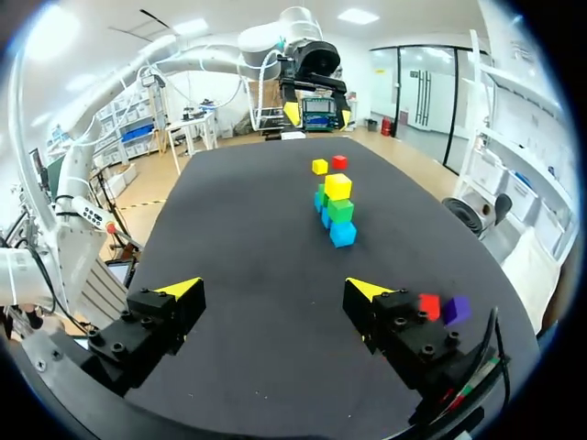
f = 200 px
Measured from the camera, the spot at 153,122 is 3238 mm away.
Measured from the camera, the red cube near 428,306 is 156 mm away.
Measured from the camera, the spot at 185,151 is 3214 mm away.
Measured from the camera, the spot at 181,291 is 80 mm away.
